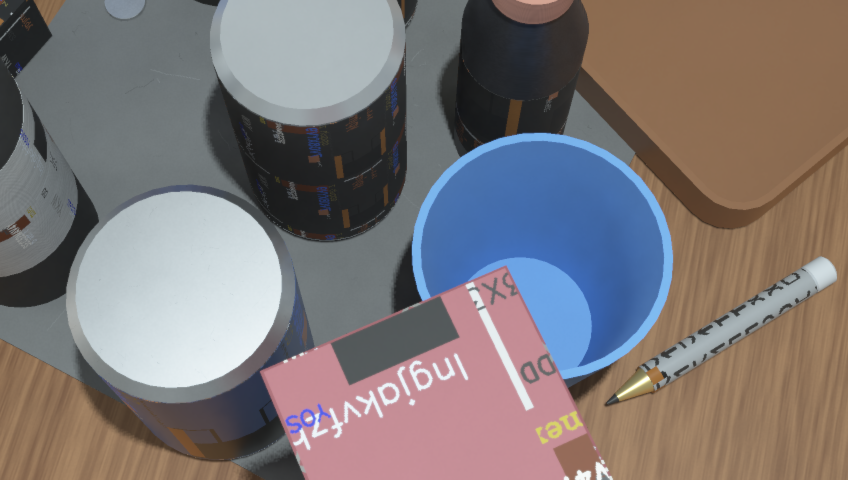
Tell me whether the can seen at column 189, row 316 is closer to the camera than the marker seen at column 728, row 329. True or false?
true
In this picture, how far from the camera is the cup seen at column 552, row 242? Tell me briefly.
Depth: 52.5 cm.
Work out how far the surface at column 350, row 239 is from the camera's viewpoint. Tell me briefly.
That's 54.7 cm.
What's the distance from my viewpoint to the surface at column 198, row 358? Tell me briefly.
I'd estimate 41.7 cm.
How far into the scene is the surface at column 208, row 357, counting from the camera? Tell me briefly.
41.7 cm or so.
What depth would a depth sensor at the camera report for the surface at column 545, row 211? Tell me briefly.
The depth is 50.6 cm.
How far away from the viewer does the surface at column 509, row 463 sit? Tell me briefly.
Estimated at 31.8 cm.
